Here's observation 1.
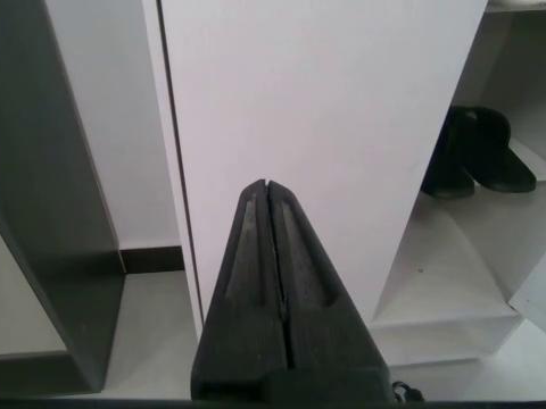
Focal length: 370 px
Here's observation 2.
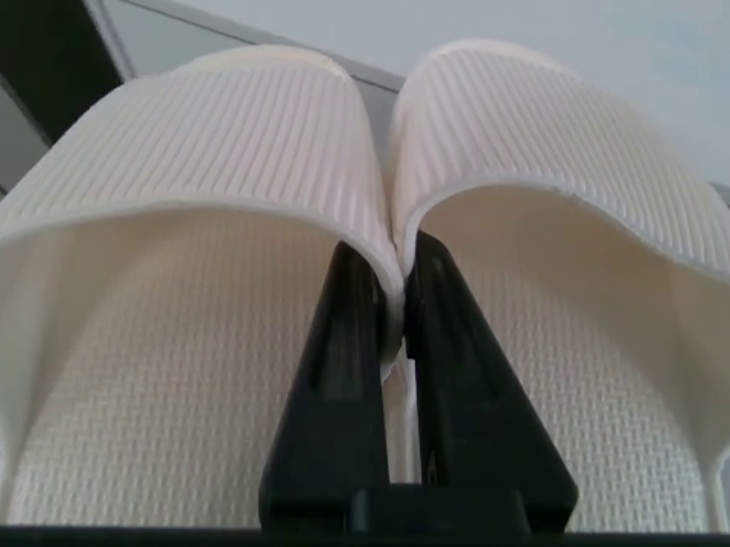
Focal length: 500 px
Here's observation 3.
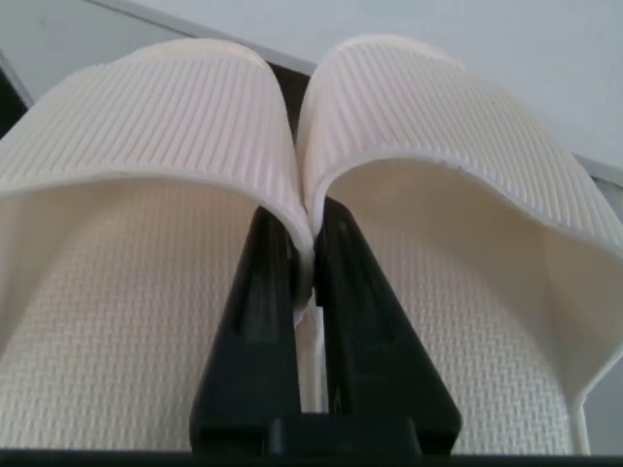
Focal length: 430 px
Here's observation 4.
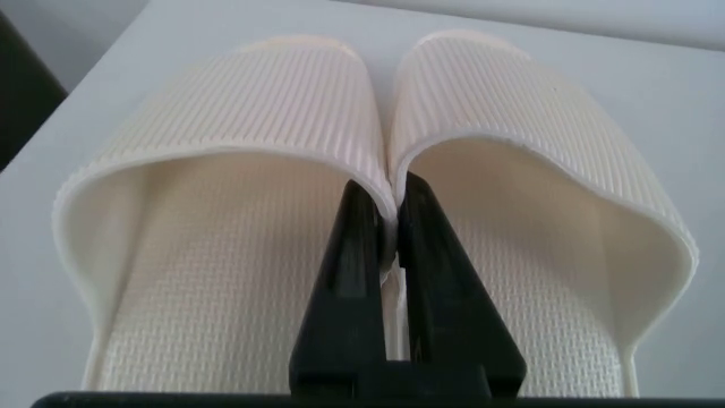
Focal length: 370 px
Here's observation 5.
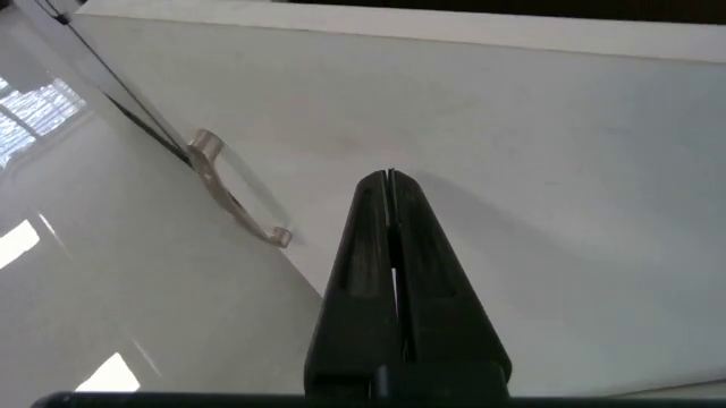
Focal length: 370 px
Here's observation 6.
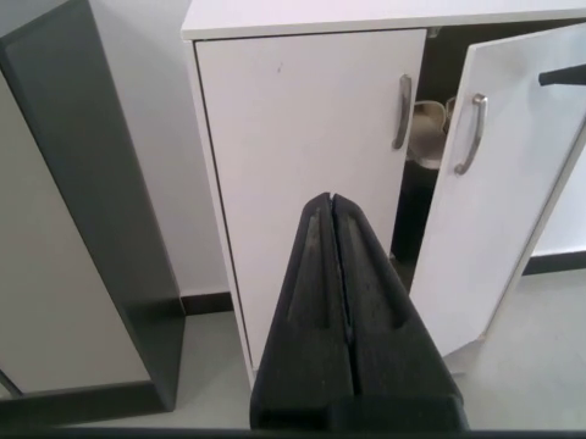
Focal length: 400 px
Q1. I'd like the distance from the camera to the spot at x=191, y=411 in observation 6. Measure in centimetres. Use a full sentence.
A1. The depth of the spot at x=191, y=411 in observation 6 is 82.9 cm.

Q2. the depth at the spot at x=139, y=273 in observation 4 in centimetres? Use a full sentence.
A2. The distance between the lens and the spot at x=139, y=273 in observation 4 is 15.5 cm.

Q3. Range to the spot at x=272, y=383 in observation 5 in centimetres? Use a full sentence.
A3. The distance between the lens and the spot at x=272, y=383 in observation 5 is 78.6 cm.

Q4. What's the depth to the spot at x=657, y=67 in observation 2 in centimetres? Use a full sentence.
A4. The estimated depth of the spot at x=657, y=67 in observation 2 from the camera is 31.8 cm.

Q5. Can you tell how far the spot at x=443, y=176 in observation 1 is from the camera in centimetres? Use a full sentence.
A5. The spot at x=443, y=176 in observation 1 sits 45.7 cm from the camera.

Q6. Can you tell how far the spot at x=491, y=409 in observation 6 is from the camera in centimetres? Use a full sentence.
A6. As far as I can tell, the spot at x=491, y=409 in observation 6 is 81.5 cm from the camera.

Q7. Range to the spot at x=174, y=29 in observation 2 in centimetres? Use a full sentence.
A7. The image puts the spot at x=174, y=29 in observation 2 at a depth of 35.0 cm.

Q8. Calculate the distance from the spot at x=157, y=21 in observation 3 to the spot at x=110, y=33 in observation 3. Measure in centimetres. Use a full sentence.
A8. The real-world distance between the spot at x=157, y=21 in observation 3 and the spot at x=110, y=33 in observation 3 is approximately 3.9 cm.

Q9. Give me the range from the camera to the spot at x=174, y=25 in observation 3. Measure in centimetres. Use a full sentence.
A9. Relative to the camera, the spot at x=174, y=25 in observation 3 sits at a depth of 32.6 cm.

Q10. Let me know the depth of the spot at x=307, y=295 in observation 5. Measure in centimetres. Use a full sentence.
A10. The depth at the spot at x=307, y=295 in observation 5 is 86.9 cm.

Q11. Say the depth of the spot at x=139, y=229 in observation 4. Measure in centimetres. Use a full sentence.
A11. The range from the camera to the spot at x=139, y=229 in observation 4 is 15.9 cm.

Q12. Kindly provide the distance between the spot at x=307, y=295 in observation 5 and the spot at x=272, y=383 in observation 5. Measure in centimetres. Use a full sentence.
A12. The 3D distance between the spot at x=307, y=295 in observation 5 and the spot at x=272, y=383 in observation 5 comes to 19.8 cm.

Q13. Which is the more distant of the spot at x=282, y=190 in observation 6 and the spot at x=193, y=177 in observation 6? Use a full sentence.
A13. Of the pair the spot at x=282, y=190 in observation 6 and the spot at x=193, y=177 in observation 6, the one farther out is the spot at x=193, y=177 in observation 6.

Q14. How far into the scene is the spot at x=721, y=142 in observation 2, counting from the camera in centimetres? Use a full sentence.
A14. Looking through the camera, the spot at x=721, y=142 in observation 2 is about 29.3 cm away.

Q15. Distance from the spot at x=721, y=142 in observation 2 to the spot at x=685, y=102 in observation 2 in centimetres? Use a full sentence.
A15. The distance separating the spot at x=685, y=102 in observation 2 and the spot at x=721, y=142 in observation 2 is roughly 3.3 cm.

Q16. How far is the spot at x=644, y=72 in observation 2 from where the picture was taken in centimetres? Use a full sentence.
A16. The spot at x=644, y=72 in observation 2 lies at roughly 31.6 cm from the camera.

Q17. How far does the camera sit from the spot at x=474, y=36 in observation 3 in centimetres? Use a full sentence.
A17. The distance from the camera to the spot at x=474, y=36 in observation 3 comes out to 33.6 cm.

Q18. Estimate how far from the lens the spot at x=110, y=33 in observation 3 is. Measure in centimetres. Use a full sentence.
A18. Seen from the camera, the spot at x=110, y=33 in observation 3 lies at a depth of 32.5 cm.

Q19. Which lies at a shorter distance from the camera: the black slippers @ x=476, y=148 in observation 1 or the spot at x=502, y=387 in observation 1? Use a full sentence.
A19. Looking at the black slippers @ x=476, y=148 in observation 1 and the spot at x=502, y=387 in observation 1, the camera sits closer to the black slippers @ x=476, y=148 in observation 1.

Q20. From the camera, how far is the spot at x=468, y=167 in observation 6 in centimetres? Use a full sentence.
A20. The camera sees the spot at x=468, y=167 in observation 6 at a depth of 49.6 cm.

